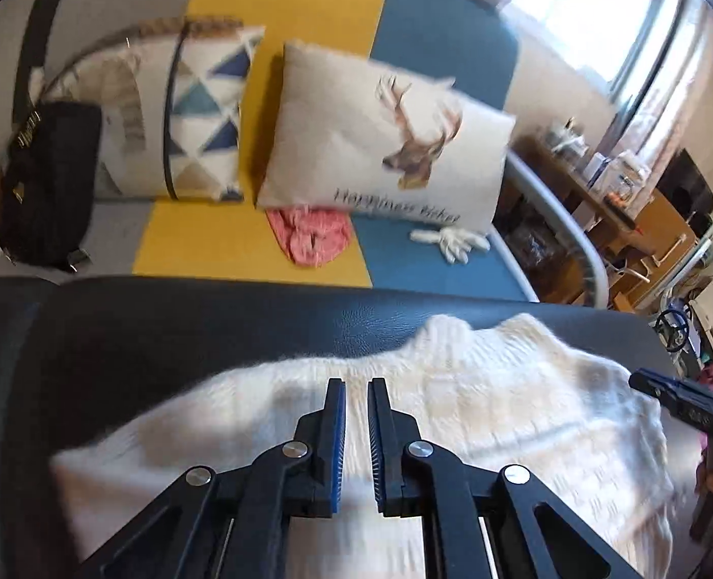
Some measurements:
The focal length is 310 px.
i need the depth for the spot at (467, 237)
Approximately 65.3cm
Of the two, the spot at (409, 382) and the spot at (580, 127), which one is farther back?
The spot at (580, 127)
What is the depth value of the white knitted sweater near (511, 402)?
Approximately 16.8cm
